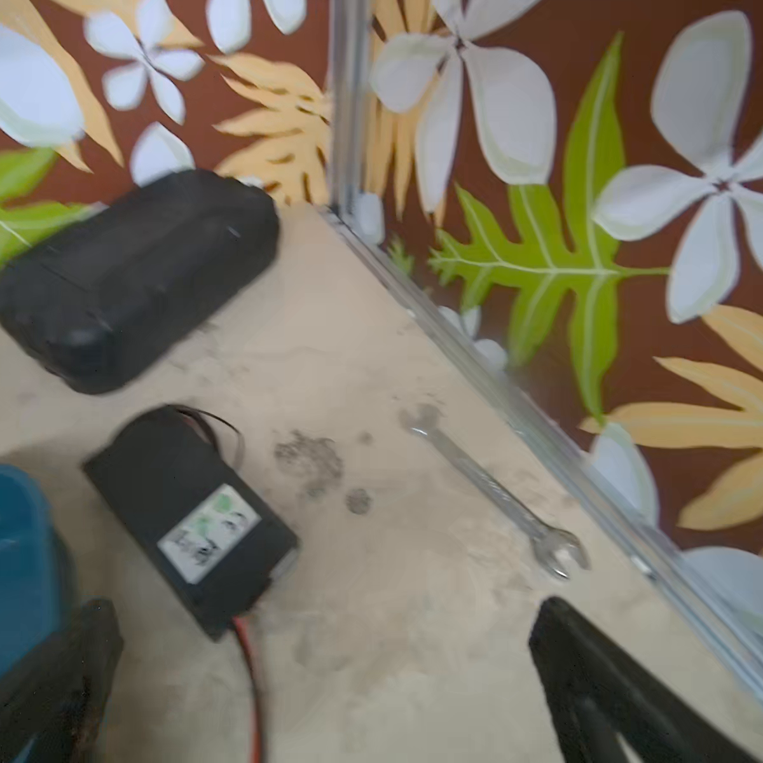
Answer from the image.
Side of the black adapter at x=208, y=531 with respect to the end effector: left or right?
Left.

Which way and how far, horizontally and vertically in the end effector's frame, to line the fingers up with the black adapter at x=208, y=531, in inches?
2.7 inches left, then 4.0 inches down.

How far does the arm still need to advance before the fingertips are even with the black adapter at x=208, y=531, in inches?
5.0 inches.

